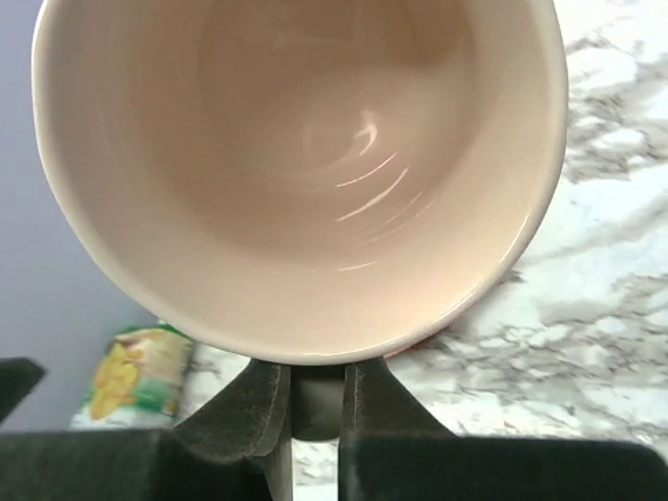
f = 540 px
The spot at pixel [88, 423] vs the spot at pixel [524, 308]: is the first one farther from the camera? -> yes
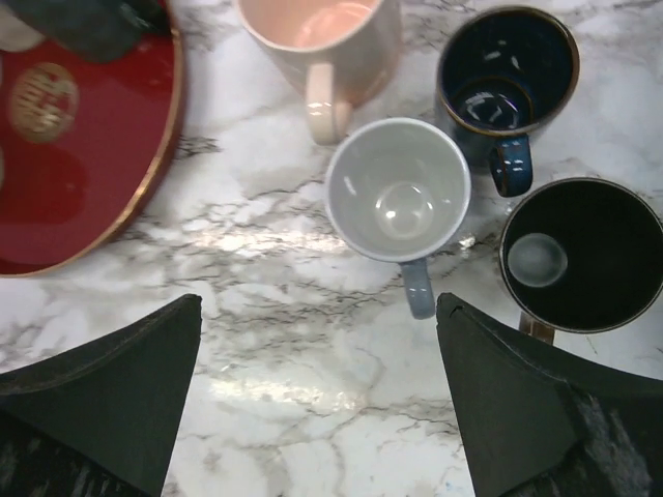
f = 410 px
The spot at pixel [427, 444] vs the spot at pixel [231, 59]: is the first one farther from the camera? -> no
